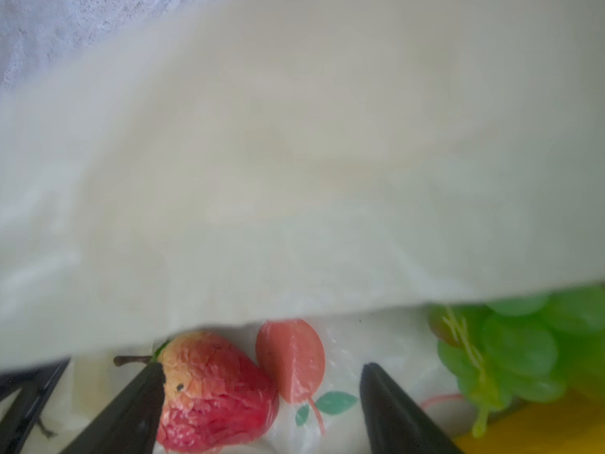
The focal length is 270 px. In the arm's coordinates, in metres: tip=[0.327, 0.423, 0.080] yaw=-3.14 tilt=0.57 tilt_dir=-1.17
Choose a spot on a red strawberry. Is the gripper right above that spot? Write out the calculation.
Red strawberry: at (215, 391)
Where the gripper would land: (292, 326)
Gap right in the image: about -0.031 m
Gap up in the image: about -0.021 m
Image right, in the arm's axes = (cos(yaw), sin(yaw)) = (cos(-3.14), sin(-3.14)) = (-1.000, -0.002)
Image up, in the arm's axes = (-sin(yaw), cos(yaw)) = (0.002, -1.000)
Move = gap right * image right + gap up * image up = -0.031 * (-1.000, -0.002) + (-0.021) * (0.002, -1.000) = (0.031, 0.021) m
New position = tip + move = (0.327, 0.423) + (0.031, 0.021) = (0.358, 0.444) m
Length of the move = sqrt(0.031^2 + 0.021^2) = 0.037 m
Lined up (within 0.02 m)? 0.037 >= 0.02, so no
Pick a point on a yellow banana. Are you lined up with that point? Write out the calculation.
Yellow banana: at (582, 425)
Where the gripper would land: (292, 326)
Gap right in the image: about 0.122 m
Gap up in the image: about -0.024 m
Image right, in the arm's axes = (cos(yaw), sin(yaw)) = (cos(-3.14), sin(-3.14)) = (-1.000, -0.002)
Image up, in the arm's axes = (-sin(yaw), cos(yaw)) = (0.002, -1.000)
Move = gap right * image right + gap up * image up = 0.122 * (-1.000, -0.002) + (-0.024) * (0.002, -1.000) = (-0.122, 0.024) m
New position = tip + move = (0.327, 0.423) + (-0.122, 0.024) = (0.205, 0.447) m
Length of the move = sqrt((-0.122)^2 + 0.024^2) = 0.124 m
Lined up (within 0.02 m)? 0.124 >= 0.02, so no
